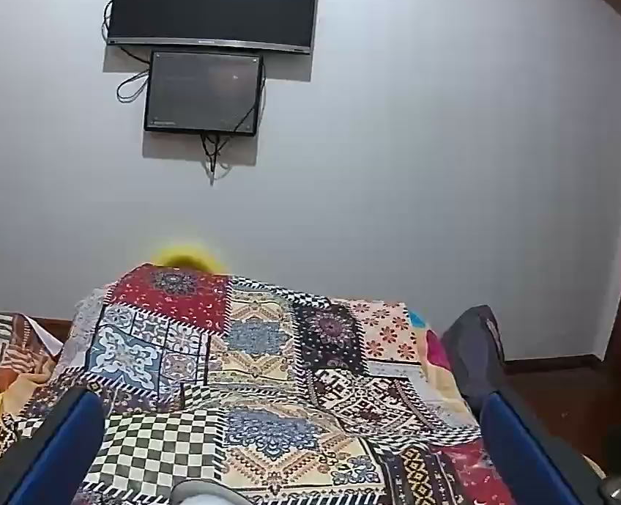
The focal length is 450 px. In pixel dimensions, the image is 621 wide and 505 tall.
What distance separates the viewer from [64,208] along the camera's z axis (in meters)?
1.51

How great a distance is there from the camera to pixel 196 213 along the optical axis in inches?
63.32

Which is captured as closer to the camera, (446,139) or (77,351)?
(77,351)

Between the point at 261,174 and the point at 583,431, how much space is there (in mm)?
1695

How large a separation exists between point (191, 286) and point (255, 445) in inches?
20.94

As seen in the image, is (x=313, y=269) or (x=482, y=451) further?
(x=313, y=269)

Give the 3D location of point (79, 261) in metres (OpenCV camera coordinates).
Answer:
(-0.885, 0.030, 1.569)

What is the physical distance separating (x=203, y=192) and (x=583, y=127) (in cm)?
171.6

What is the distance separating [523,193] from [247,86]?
1227 millimetres

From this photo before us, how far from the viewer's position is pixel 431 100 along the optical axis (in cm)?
164.4

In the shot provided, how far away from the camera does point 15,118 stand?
54.97 inches

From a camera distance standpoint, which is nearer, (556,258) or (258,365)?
(258,365)

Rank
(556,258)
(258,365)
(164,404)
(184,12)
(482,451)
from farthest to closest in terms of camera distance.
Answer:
(556,258)
(184,12)
(258,365)
(164,404)
(482,451)

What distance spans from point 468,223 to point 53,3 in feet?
6.18

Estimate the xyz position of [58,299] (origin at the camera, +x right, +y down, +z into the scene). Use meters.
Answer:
(-0.999, 0.183, 1.587)

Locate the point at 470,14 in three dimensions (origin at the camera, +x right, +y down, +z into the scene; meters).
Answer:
(0.666, -0.980, 1.588)

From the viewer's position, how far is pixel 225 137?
1561mm

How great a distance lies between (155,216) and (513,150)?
1.47 meters

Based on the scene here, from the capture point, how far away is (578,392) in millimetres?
1854

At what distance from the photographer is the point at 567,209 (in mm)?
1850

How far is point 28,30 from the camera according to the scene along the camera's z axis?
52.31 inches

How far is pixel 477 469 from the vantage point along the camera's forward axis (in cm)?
45.2

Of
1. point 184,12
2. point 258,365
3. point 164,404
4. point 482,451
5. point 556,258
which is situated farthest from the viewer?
point 556,258
